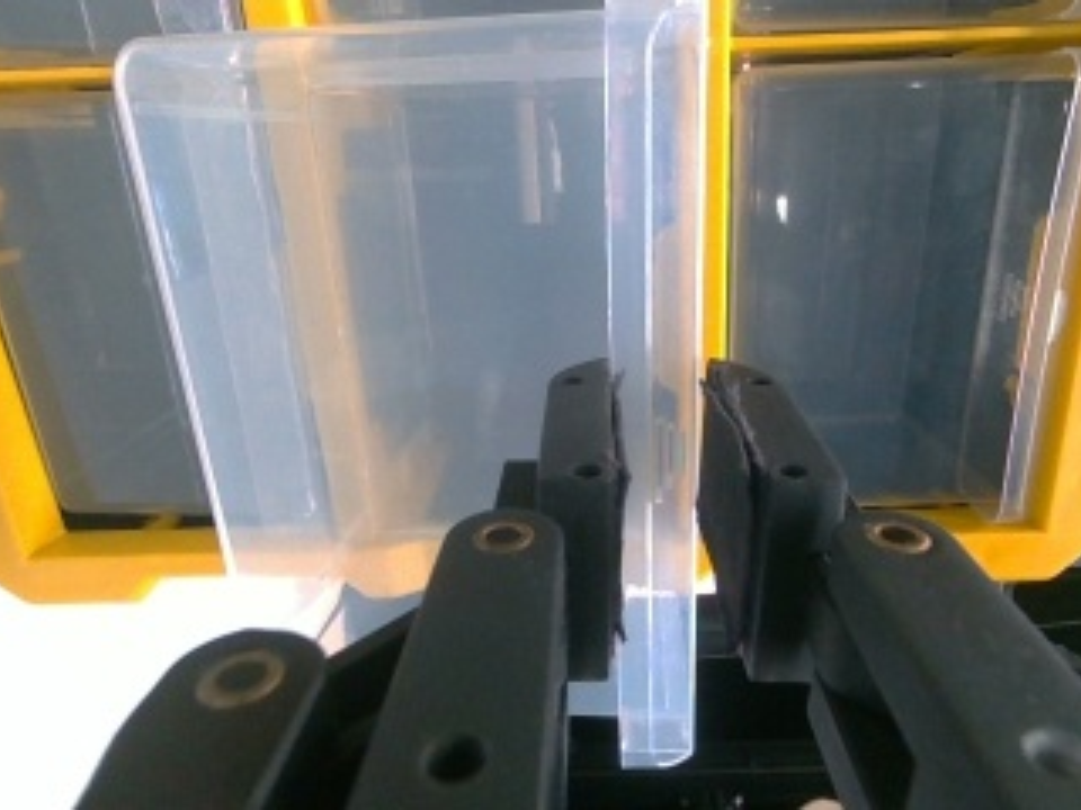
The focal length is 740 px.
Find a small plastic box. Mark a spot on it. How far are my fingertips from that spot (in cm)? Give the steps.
Where the fingertips would meet: at (657, 447), depth: about 11.2 cm
Small plastic box: at (913, 160), depth: about 18.1 cm
Ahead = object depth - fingertip depth = 18.1 - 11.2 = 6.9 cm
Right of the fingertips: about 6.9 cm
Down from the fingertips: about -6.7 cm
Total distance = sqrt(ahead^2 + right^2 + down^2) = sqrt(6.9^2 + 6.9^2 + (-6.7)^2) = 11.8 cm
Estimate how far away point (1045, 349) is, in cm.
18.6
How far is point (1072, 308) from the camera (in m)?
0.178
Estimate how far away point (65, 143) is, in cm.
17.5
